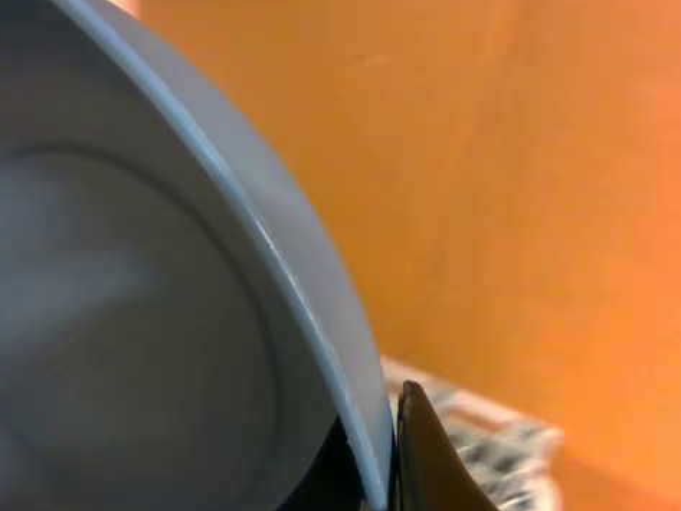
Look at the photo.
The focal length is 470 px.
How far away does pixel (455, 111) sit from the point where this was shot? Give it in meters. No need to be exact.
0.42 meters
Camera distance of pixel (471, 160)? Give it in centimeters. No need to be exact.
43 centimeters
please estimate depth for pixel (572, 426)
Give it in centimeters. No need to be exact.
52 centimeters
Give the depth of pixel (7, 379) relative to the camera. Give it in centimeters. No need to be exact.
16 centimeters
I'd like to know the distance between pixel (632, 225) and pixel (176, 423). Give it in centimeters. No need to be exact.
41 centimeters
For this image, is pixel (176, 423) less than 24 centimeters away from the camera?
yes
